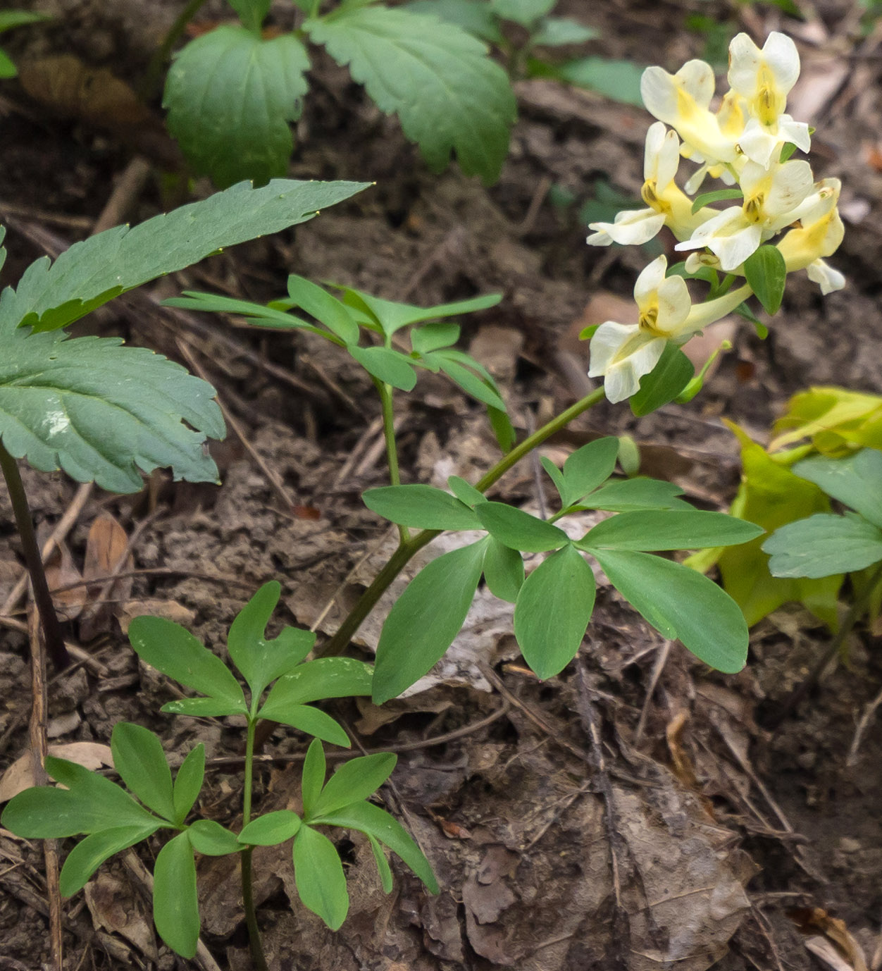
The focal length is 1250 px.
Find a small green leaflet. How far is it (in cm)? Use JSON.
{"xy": [426, 82], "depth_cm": 23.5}
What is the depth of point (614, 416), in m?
0.25
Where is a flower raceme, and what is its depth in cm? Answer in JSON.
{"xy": [713, 230], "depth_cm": 16.0}
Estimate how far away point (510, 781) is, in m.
0.18
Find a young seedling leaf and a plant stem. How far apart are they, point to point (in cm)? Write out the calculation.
Young seedling leaf: pixel (157, 249), depth ≈ 16.0 cm
Plant stem: pixel (431, 533), depth ≈ 16.9 cm
Offset across the image ≈ 5.1 cm
Depth offset = 16.9 - 16.0 = 0.9 cm
Straight-line distance = √(offset across the image² + depth offset²) = √(5.1² + 0.9²) = 5.2 cm
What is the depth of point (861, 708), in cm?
20.4
